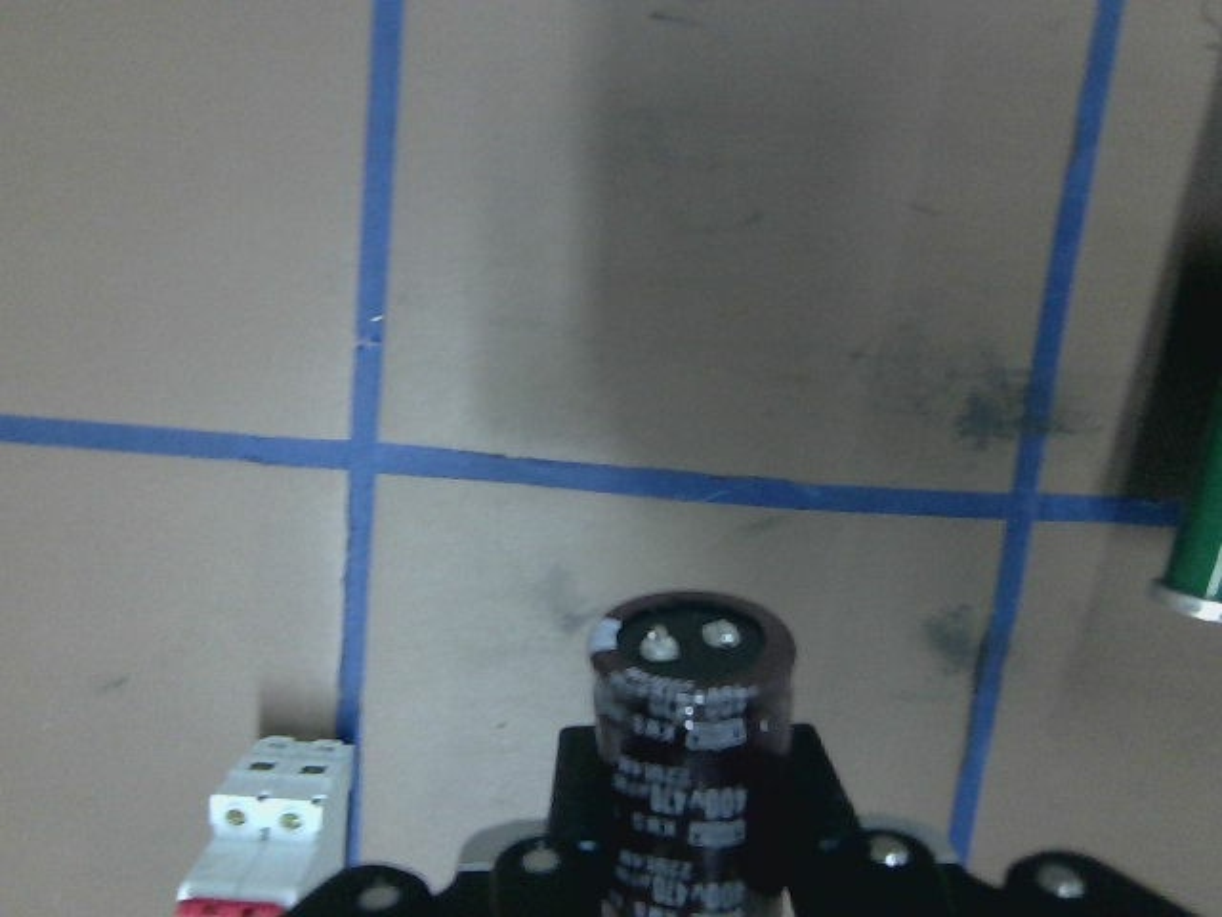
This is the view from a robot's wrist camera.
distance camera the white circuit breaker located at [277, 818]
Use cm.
28.8 centimeters
